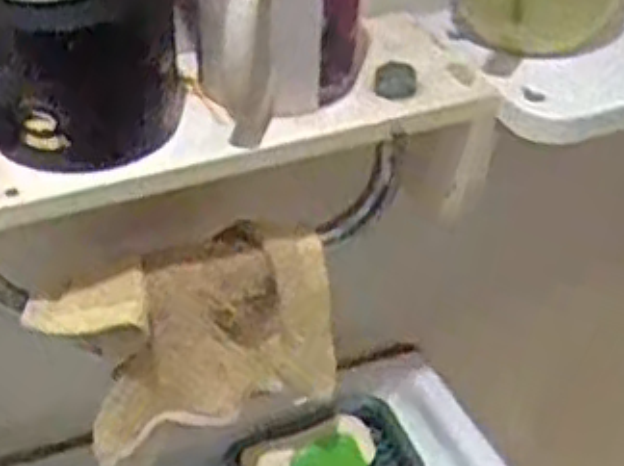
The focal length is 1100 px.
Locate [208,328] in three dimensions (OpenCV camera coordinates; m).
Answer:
(-0.053, 0.049, 0.560)

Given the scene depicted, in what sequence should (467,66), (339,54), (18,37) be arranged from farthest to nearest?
(467,66)
(339,54)
(18,37)

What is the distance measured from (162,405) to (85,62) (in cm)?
19.5

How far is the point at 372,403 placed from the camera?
703 mm

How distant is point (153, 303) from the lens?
20.94 inches

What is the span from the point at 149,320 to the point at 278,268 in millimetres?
77

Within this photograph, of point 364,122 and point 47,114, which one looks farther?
point 364,122

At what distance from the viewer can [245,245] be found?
0.56m

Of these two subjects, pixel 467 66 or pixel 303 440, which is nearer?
pixel 467 66

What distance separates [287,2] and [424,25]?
128 millimetres

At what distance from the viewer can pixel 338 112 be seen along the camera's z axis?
522 millimetres

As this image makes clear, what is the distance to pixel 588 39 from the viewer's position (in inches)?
22.83

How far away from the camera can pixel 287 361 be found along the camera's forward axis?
60.4cm

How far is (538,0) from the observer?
56.3 cm

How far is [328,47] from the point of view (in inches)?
19.67

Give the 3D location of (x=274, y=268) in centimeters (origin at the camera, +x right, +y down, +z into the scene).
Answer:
(-1.9, 1.8, 56.4)

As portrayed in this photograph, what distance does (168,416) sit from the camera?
0.58m

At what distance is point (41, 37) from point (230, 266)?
0.15 meters

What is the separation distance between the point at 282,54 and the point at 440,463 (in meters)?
0.31

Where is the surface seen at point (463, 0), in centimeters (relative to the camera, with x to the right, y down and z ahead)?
(7.8, -11.9, 56.7)

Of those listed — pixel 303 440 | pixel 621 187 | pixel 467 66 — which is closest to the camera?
pixel 467 66

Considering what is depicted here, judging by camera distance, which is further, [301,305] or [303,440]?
[303,440]

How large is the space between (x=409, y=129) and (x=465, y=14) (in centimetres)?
8.8
